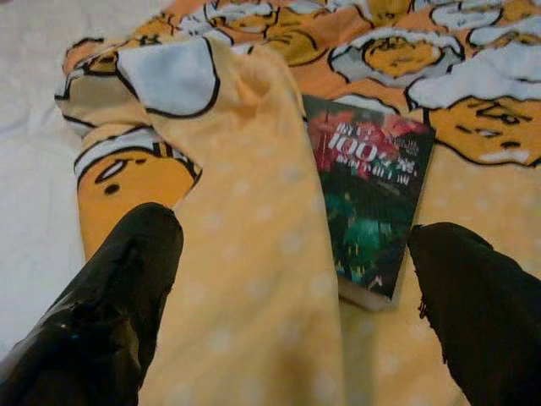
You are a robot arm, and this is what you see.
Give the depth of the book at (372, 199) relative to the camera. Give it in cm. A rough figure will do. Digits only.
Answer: 27
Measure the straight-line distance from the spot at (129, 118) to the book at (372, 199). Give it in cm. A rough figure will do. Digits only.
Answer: 25
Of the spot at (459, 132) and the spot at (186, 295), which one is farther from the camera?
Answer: spot at (459, 132)
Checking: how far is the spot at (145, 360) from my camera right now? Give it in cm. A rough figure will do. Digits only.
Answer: 7
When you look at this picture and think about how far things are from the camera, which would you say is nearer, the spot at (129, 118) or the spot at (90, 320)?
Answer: spot at (90, 320)
